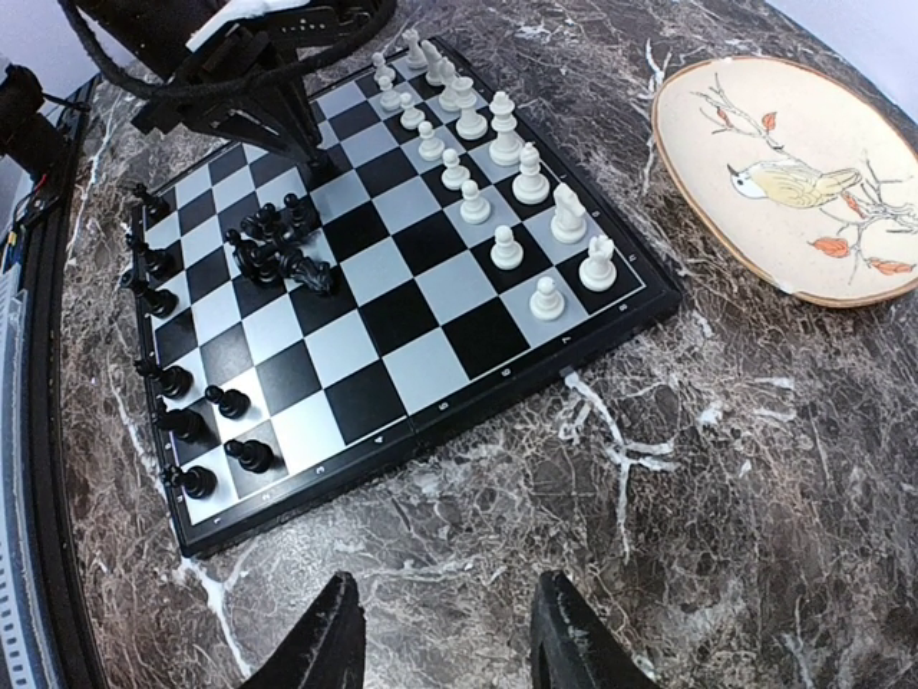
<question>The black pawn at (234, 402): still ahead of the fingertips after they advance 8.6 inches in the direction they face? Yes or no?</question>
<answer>No</answer>
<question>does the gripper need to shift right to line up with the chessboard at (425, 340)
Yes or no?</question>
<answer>No</answer>
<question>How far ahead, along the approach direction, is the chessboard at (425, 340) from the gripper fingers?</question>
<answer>15 centimetres</answer>
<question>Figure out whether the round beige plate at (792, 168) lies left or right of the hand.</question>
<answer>Right</answer>
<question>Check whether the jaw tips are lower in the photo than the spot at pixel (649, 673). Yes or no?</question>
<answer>No</answer>
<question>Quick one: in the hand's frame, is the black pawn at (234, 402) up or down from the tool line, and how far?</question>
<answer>4 centimetres down</answer>
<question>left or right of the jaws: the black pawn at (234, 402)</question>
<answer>Left</answer>
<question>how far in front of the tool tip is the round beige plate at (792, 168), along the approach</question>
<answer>20 centimetres</answer>
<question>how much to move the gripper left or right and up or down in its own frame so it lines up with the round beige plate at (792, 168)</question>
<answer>21 centimetres to the right, 8 centimetres up</answer>
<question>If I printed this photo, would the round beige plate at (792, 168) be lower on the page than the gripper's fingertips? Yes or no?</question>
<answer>No</answer>
